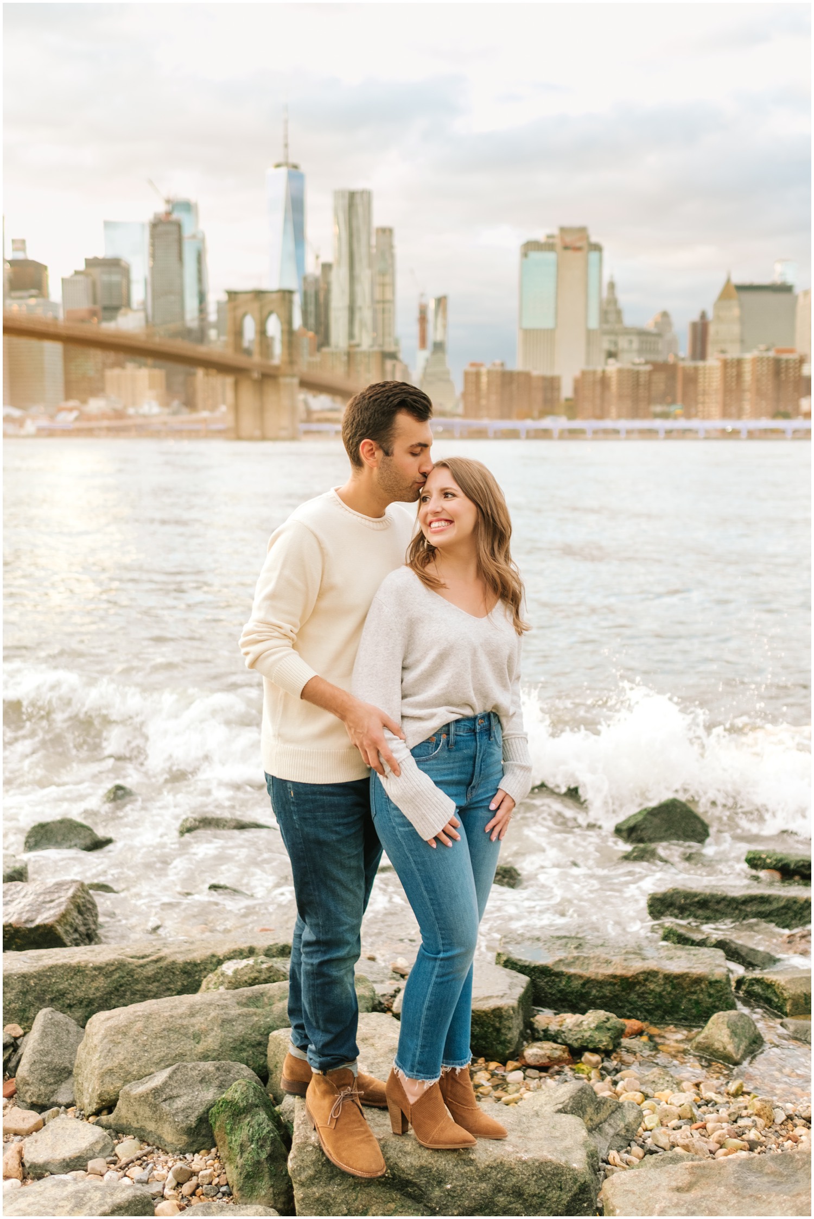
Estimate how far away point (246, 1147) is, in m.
2.08
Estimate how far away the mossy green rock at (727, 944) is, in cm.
347.1
